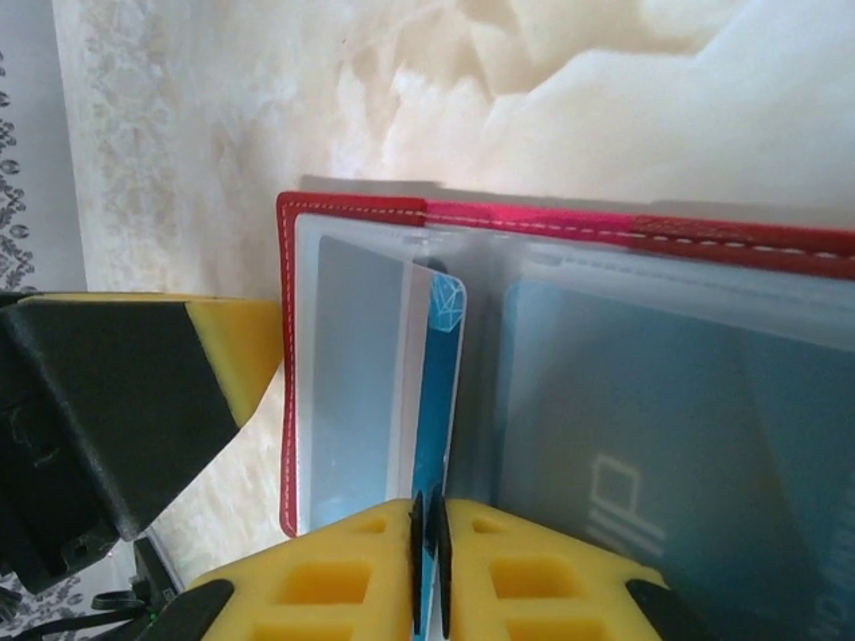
closest to fingertips? the red card holder at <601, 234> / the blue credit card at <438, 347>
Reply in plain English.
The closer one is the blue credit card.
